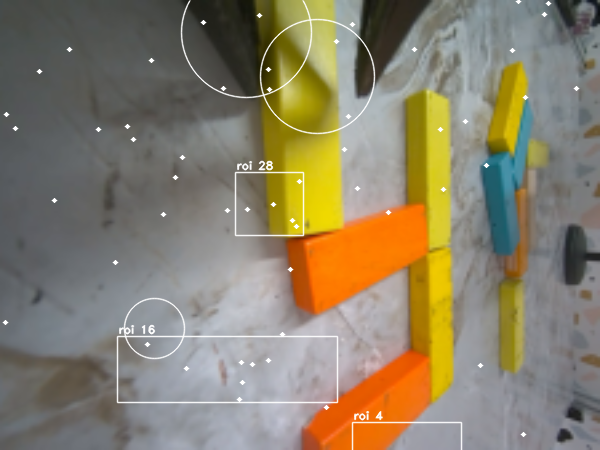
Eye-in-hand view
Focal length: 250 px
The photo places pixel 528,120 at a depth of 26.2 cm.
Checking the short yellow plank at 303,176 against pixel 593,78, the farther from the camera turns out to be pixel 593,78.
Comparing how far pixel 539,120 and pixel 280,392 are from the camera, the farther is pixel 539,120.
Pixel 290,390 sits 11.1 cm from the camera.
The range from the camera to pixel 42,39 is 6.6 cm.
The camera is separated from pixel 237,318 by 9.6 cm.
